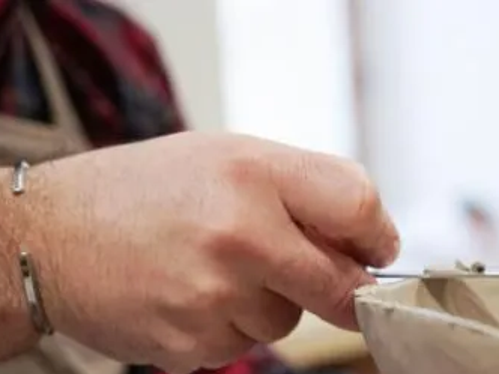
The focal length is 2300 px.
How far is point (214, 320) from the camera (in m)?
0.84
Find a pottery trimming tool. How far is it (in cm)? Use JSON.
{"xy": [469, 271], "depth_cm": 87.3}
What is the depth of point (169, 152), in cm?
82.3
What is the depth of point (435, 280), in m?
0.86
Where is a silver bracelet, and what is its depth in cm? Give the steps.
Position in the image: (30, 266)
Edges: (17, 162), (41, 334)
Apparent span = sqrt((41 - 17)**2 + (334 - 162)**2) = 174 px
Actual span ~ 6.4 cm
Depth = focal length * actual span / apparent span = 2300 * 6.4 / 174 = 84.6 cm
